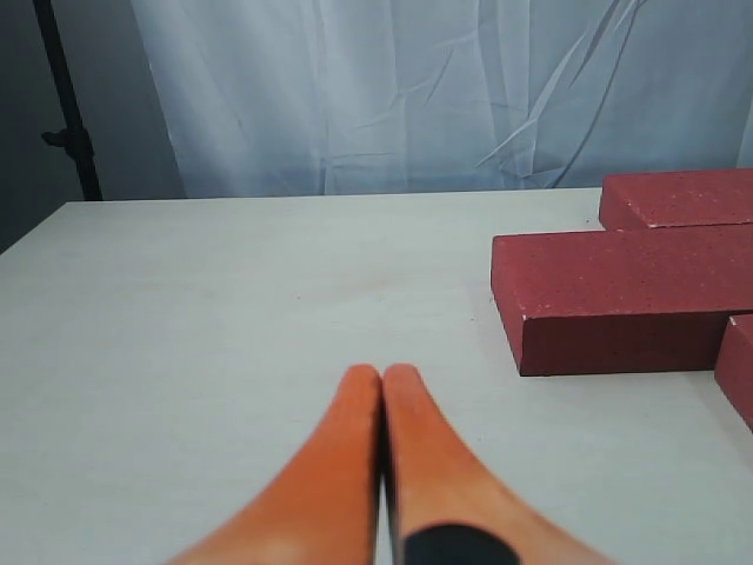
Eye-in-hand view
Q1. lateral offset of the brick seen at [633, 300] from the gripper fingers?
A1. 17.0 cm right, approximately.

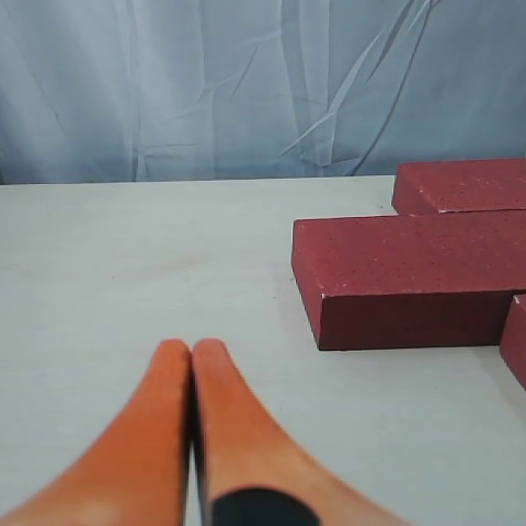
Q2. lateral offset of the brick seen at [389, 282] from the gripper fingers?
A2. 14.5 cm right, approximately.

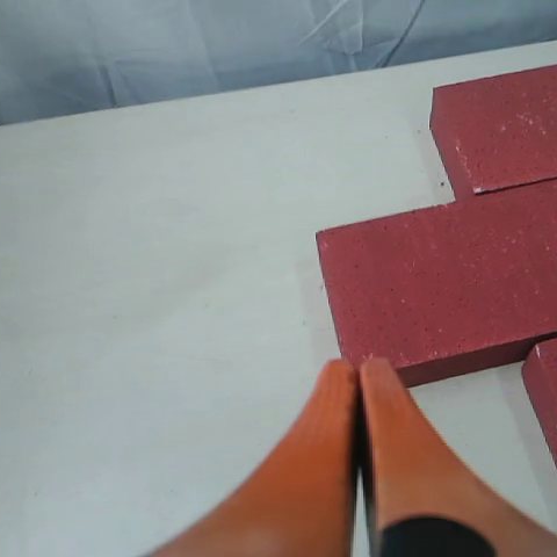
Q3. lateral offset of the brick seen at [448, 290] from the gripper fingers?
A3. 6.7 cm right, approximately.

